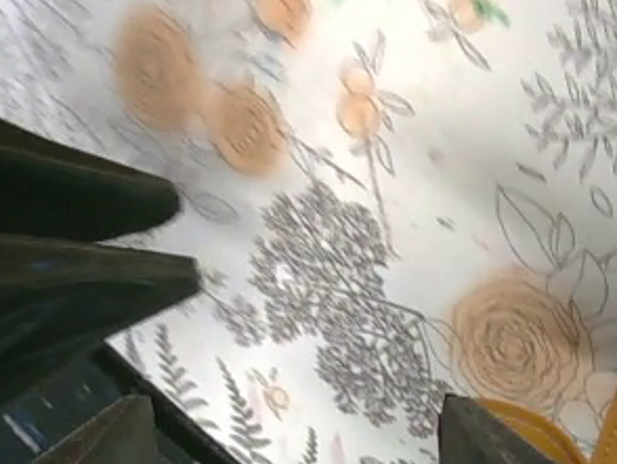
Operator: What's the camera's distance to pixel (202, 118), in mm? Digits only.
Robot: 271
Operator: How distant is pixel (76, 129) from pixel (435, 59), in mm? Digits only.
Robot: 150
Operator: Depth-wise, which is further back, pixel (76, 129) or pixel (599, 368)?
Robot: pixel (76, 129)
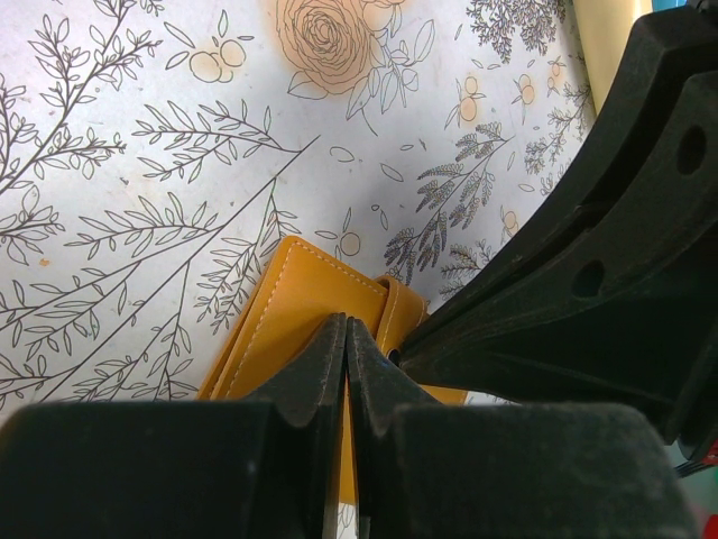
Operator: What's the camera's distance to pixel (80, 193), in mm? Digits only.
Robot: 118
Operator: How distant is pixel (327, 231) from pixel (376, 257), in mm? Digits only.
Robot: 25
Operator: Depth-wise, which is further back, pixel (113, 63) or pixel (434, 71)?
Robot: pixel (434, 71)
